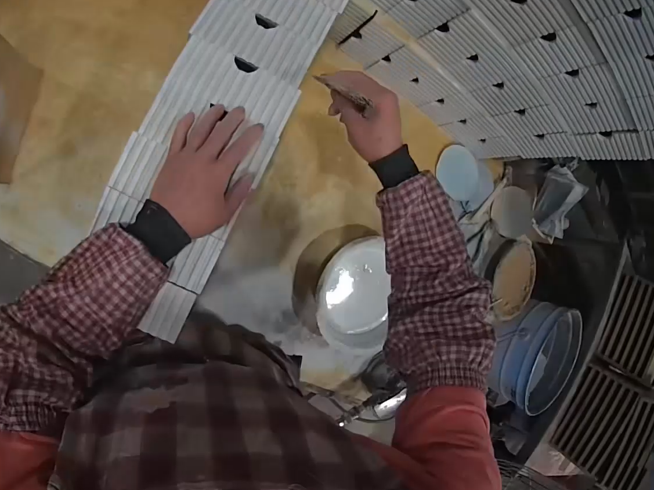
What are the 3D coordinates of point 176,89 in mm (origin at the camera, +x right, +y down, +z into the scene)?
(-150, -163, 321)

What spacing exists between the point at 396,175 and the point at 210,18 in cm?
26.7

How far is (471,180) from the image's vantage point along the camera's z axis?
71.7 cm

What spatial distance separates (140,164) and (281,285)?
32.9 cm

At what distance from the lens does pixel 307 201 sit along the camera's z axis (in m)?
0.599

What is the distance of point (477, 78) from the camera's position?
19.07 inches

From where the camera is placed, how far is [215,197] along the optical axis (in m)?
0.323

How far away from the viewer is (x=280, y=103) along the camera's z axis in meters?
0.366

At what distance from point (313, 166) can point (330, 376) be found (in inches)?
15.33

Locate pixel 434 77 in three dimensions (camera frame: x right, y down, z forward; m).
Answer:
(0.194, -0.274, 0.536)

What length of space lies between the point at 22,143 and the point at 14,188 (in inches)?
2.95

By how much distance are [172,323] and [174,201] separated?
0.444 feet

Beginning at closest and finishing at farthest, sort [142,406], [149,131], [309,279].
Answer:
[142,406], [149,131], [309,279]

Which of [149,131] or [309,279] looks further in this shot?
[309,279]

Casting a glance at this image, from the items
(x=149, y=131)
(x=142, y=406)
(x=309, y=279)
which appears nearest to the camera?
(x=142, y=406)

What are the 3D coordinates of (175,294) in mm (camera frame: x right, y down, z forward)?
(-157, 54, 348)

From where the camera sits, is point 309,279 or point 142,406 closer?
point 142,406

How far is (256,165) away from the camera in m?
0.363

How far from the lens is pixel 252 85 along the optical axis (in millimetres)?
353

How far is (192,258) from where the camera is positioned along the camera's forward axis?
1.150 feet

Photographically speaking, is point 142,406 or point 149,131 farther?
point 149,131

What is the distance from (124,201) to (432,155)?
65.4 cm

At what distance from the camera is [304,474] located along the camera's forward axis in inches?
7.96
